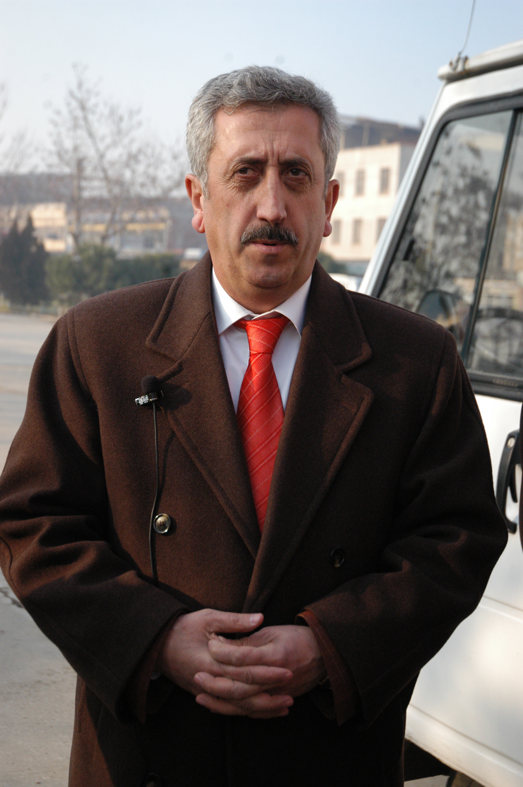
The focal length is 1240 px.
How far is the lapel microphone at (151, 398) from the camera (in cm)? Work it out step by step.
Edge pixels: (158, 380), (152, 578)
Physical span across the line of sight: about 23.4 cm
Span in the image = sqrt((158 - 152)^2 + (578 - 380)^2) = 198 px
Distance = focal length * physical span / span in the image = 1240 * 23.4 / 198 = 146.5 cm
